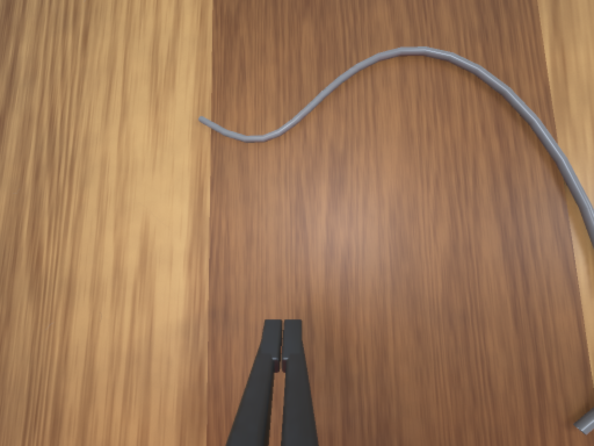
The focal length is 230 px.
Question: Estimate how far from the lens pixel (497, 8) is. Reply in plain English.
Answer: Approximately 17.5 centimetres.

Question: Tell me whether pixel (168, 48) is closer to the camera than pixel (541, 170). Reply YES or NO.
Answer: NO

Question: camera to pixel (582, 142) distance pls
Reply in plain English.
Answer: 15.7 centimetres, roughly.

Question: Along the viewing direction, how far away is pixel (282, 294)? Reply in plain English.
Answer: Looks like 18.6 centimetres.

